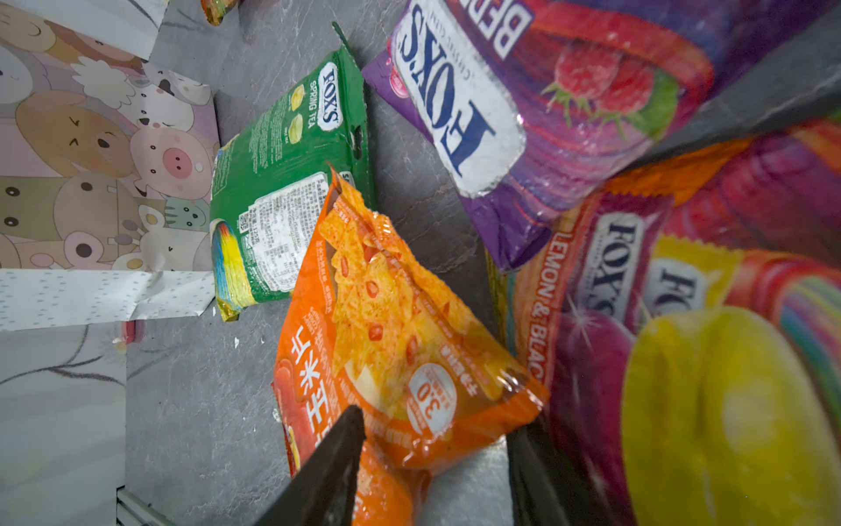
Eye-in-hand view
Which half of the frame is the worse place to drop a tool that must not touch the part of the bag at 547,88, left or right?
right

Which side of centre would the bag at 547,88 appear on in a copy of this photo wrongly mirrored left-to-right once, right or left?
left

